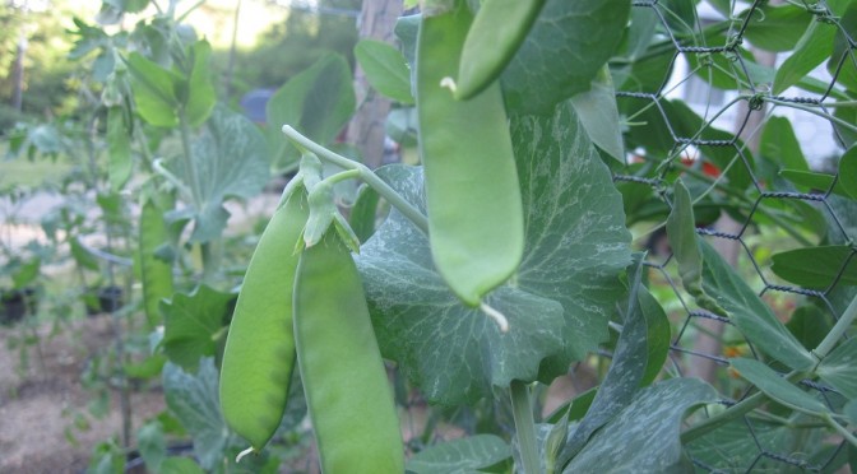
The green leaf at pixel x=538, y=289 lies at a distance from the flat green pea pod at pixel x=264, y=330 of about 84 millimetres.
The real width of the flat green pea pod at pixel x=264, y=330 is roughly 17 millimetres.
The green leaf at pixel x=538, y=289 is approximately 83 millimetres in width.
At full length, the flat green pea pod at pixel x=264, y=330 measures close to 72 millimetres.
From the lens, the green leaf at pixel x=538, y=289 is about 332 millimetres away.
